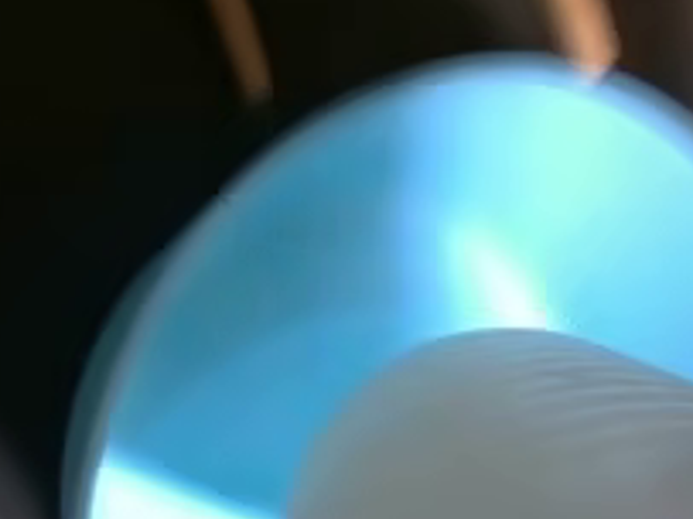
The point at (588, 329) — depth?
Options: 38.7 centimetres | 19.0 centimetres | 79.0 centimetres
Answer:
19.0 centimetres
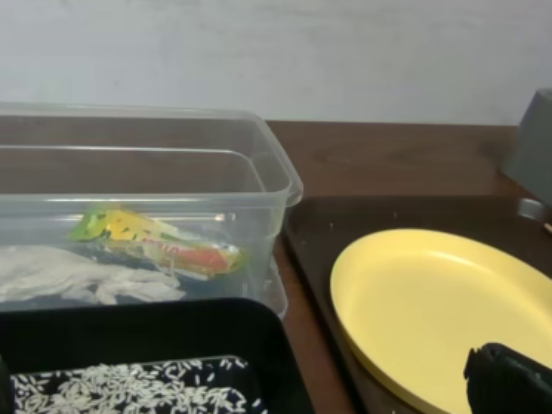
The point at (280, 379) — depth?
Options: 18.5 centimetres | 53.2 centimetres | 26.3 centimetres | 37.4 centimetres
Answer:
26.3 centimetres
